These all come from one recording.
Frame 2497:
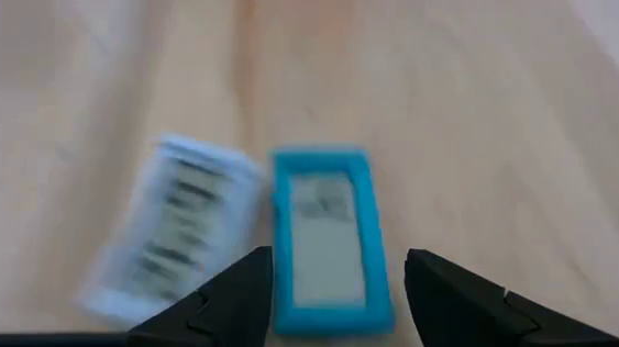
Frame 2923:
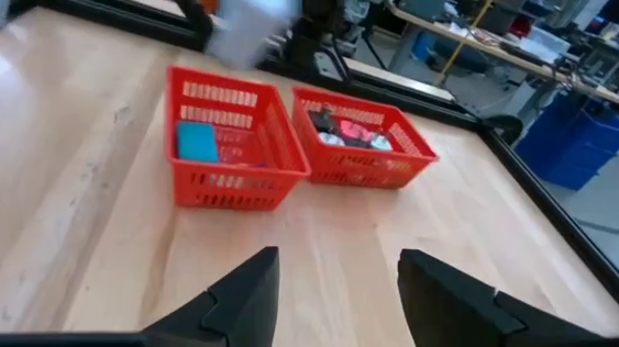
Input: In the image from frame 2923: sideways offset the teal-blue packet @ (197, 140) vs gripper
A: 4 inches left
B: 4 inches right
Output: A
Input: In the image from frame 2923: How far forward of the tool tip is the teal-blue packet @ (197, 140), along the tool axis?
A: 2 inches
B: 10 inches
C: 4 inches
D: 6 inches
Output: B
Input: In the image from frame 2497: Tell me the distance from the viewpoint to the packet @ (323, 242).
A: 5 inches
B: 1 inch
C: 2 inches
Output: A
